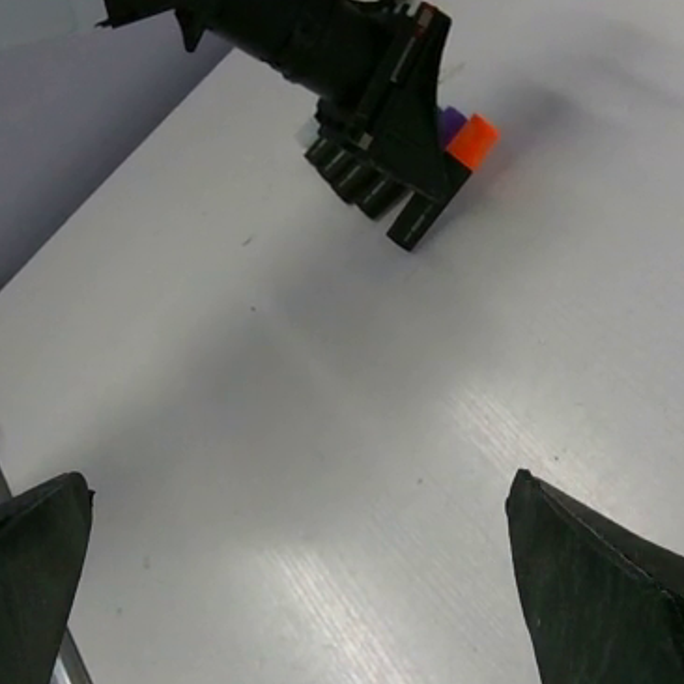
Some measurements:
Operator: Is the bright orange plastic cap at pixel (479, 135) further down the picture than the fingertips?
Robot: No.
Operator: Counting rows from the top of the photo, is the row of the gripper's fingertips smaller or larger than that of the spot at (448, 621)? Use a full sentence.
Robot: The row number is smaller for the gripper's fingertips.
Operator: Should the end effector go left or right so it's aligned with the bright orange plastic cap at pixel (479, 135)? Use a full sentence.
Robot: From the hand's current position, the bright orange plastic cap at pixel (479, 135) is to the right.
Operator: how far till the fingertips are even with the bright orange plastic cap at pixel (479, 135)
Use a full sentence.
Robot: The axial distance from the jaws to the bright orange plastic cap at pixel (479, 135) is 39.6cm.
